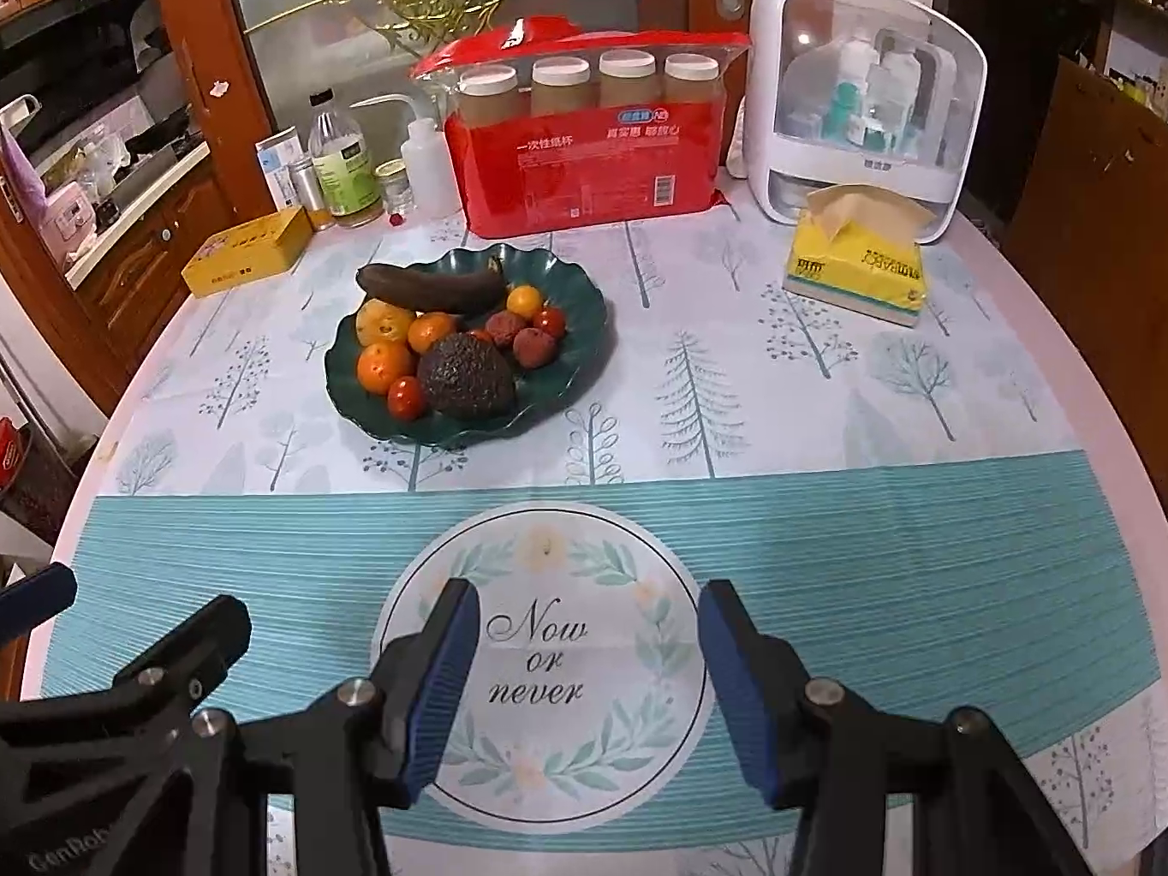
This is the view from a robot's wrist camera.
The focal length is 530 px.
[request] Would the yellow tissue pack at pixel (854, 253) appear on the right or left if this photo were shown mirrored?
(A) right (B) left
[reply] B
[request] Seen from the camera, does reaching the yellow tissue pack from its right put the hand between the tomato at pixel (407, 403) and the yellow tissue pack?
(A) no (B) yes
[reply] A
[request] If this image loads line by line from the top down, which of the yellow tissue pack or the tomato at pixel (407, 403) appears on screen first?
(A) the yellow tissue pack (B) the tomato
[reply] A
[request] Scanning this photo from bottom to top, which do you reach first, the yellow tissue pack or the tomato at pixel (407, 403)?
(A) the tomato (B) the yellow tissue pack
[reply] A
